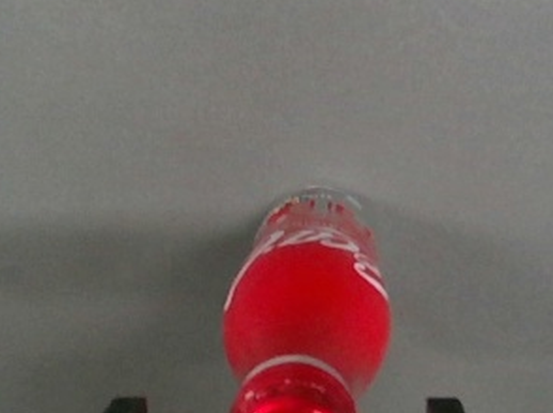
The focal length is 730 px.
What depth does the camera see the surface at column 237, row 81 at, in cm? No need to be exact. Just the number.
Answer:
32
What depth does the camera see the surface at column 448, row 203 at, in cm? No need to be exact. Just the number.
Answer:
32
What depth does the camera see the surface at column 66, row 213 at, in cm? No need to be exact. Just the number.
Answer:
34
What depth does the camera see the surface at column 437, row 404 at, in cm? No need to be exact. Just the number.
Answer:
14
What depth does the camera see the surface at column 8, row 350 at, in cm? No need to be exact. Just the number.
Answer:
35
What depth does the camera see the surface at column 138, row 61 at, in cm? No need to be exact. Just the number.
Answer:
32
